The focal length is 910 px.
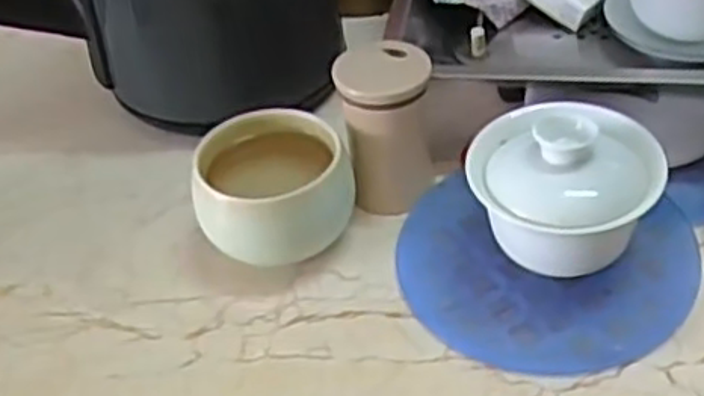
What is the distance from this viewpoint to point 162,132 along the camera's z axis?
0.593 meters

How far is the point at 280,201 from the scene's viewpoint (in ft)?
1.481

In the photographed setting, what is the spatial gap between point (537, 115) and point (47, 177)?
0.305m

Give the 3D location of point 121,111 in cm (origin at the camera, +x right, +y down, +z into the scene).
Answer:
(-14.9, -5.6, 60.0)

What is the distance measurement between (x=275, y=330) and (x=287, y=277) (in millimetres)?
36

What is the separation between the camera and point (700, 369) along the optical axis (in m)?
0.408

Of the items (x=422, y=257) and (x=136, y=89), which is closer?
(x=422, y=257)

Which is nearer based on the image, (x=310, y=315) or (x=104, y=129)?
(x=310, y=315)

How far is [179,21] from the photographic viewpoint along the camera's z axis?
54.7 centimetres

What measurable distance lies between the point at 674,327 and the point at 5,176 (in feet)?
1.320

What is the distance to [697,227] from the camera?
47.5cm

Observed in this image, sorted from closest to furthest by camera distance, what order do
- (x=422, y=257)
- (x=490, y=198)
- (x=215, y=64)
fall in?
(x=490, y=198), (x=422, y=257), (x=215, y=64)

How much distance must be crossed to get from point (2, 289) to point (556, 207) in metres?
0.296

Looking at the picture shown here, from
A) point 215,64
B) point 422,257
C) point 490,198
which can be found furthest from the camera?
point 215,64

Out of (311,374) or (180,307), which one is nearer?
(311,374)

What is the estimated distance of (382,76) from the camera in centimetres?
47.3

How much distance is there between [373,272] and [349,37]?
221 millimetres

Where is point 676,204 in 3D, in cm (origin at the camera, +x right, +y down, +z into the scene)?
(17.7, 0.4, 48.5)

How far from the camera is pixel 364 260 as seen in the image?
484mm

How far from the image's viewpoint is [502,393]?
0.411m

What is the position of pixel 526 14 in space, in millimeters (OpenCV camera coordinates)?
(111, -117, 574)

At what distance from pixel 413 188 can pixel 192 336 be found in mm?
146

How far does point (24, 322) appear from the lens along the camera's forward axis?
1.556 ft
